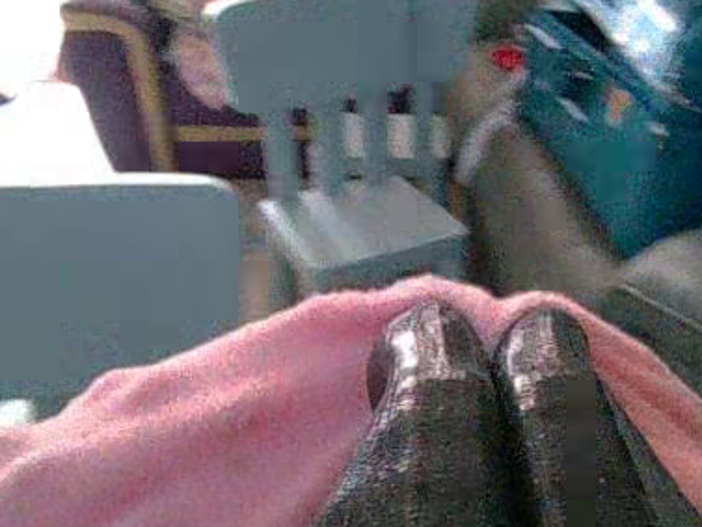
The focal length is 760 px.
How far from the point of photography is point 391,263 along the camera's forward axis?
1271 mm

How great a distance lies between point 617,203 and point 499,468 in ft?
2.783

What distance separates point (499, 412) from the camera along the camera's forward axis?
0.077 metres

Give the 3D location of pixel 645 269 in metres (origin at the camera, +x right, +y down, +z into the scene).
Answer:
(0.282, 0.005, 0.703)

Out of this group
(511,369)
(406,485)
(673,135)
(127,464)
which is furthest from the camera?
(673,135)

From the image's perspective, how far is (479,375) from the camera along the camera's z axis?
79 millimetres

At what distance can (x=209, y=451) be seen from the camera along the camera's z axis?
10.5 centimetres

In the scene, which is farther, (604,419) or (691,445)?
(691,445)

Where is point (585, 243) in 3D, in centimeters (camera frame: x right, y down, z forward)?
(29.1, -2.6, 91.8)

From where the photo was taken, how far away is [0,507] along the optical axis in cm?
10.4

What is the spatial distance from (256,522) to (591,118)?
0.934 meters

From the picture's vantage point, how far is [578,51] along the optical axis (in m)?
1.009

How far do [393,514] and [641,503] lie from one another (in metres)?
0.021

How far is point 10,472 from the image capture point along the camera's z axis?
4.30 inches

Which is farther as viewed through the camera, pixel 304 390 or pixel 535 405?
pixel 304 390

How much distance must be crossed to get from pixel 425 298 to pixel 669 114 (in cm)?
72.3

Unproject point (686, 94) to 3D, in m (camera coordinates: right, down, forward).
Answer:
(0.333, -0.169, 0.730)

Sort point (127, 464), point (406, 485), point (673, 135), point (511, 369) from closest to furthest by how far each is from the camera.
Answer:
1. point (406, 485)
2. point (511, 369)
3. point (127, 464)
4. point (673, 135)

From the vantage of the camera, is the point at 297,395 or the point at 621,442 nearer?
the point at 621,442

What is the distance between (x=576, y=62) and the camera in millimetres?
1014

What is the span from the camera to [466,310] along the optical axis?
10.9cm

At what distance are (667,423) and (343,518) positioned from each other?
62mm
